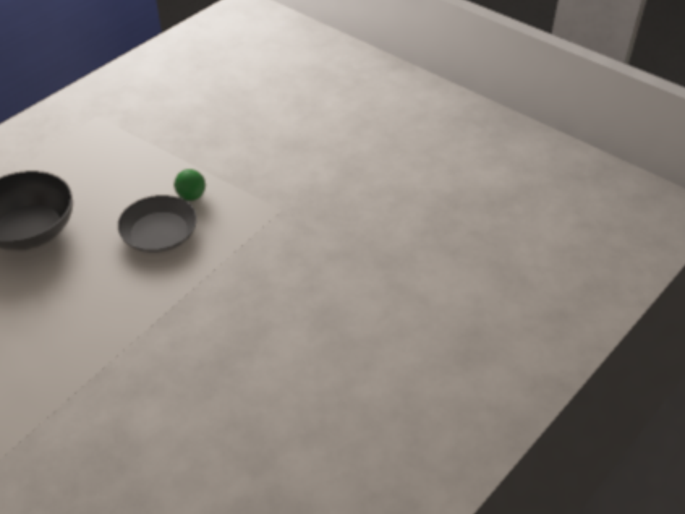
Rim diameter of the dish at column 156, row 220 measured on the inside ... 98 mm
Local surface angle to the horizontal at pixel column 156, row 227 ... 0°
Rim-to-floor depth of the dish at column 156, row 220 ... 18 mm
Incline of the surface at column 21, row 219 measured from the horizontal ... 0°
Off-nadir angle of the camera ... 45°
